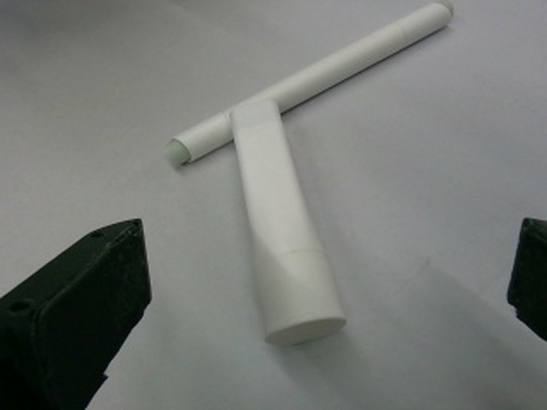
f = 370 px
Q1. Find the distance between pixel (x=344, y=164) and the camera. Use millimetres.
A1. Somewhere near 148 millimetres.

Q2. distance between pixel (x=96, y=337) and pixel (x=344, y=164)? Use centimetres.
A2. About 10.7 centimetres.

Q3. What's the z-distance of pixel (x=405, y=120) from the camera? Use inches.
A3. I'd estimate 6.0 inches.

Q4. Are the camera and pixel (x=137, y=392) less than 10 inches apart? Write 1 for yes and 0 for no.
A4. 1

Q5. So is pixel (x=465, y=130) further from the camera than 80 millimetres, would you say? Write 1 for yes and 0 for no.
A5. 1

